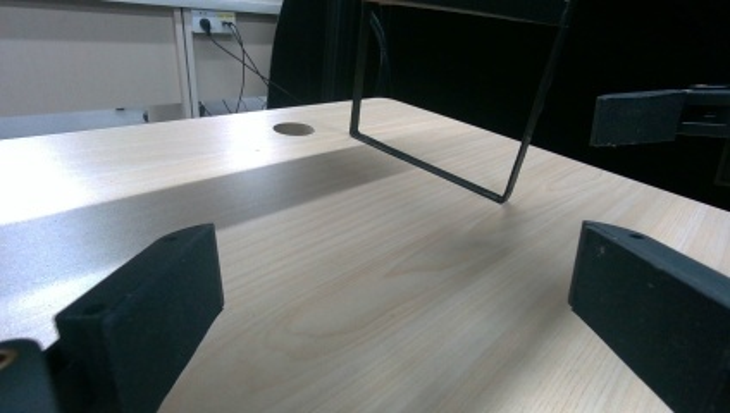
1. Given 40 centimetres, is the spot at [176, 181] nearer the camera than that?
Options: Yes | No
Yes
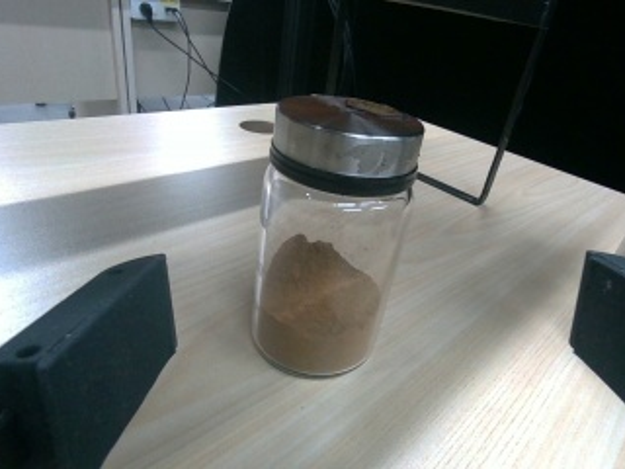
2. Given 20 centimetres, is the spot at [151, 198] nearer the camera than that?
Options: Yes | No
No
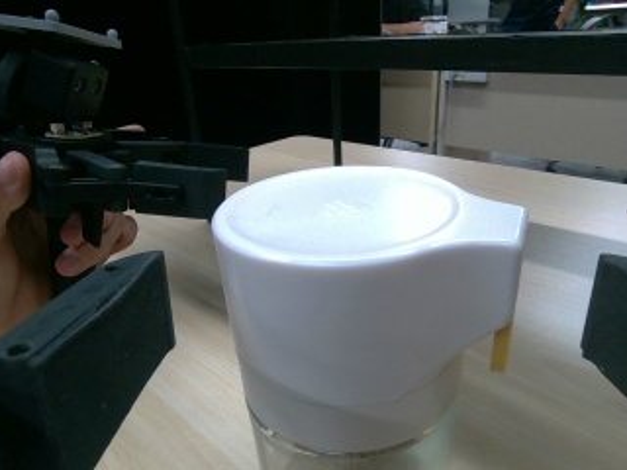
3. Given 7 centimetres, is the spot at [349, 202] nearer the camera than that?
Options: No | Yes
No
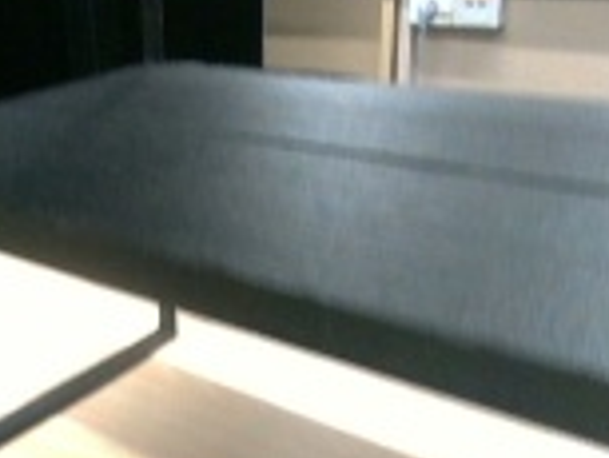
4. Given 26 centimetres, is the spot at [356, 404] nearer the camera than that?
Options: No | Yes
No
